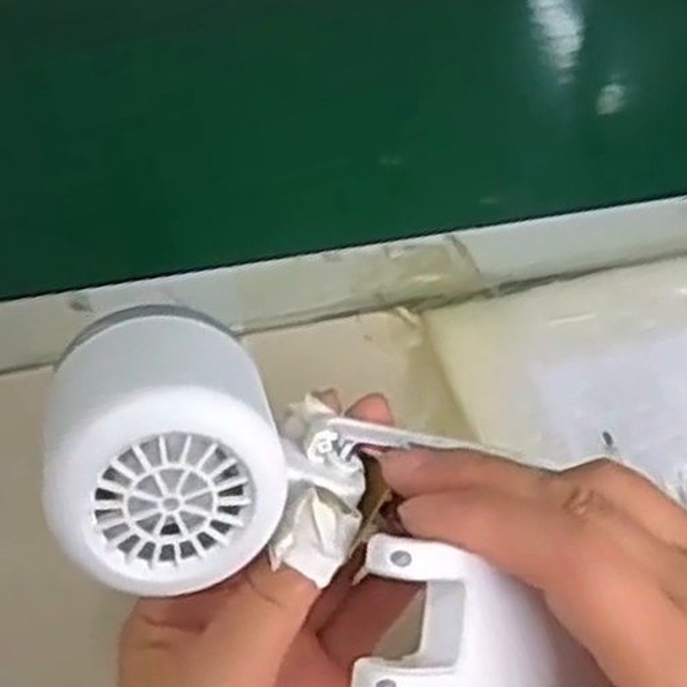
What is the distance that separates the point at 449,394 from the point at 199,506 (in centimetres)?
23.5

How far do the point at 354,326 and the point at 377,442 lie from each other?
0.679ft

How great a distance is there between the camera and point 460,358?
48.1cm

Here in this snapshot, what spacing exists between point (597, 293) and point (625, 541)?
25.9 centimetres

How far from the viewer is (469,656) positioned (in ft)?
0.88

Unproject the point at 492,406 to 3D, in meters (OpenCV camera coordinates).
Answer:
(0.065, 0.027, 0.469)

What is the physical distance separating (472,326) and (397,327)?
35 millimetres

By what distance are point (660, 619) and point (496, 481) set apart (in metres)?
0.05

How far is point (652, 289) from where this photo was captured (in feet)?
1.67

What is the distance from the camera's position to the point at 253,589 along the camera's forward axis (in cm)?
26.9

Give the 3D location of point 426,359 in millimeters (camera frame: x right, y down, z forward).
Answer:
(38, 6, 485)

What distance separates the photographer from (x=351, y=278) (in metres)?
0.51

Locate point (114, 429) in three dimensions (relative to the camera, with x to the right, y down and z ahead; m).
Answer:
(-0.053, 0.019, 0.242)

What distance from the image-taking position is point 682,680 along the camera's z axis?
0.814 feet

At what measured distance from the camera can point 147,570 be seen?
257 millimetres

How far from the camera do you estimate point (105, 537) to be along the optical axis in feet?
0.83

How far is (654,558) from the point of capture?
262mm
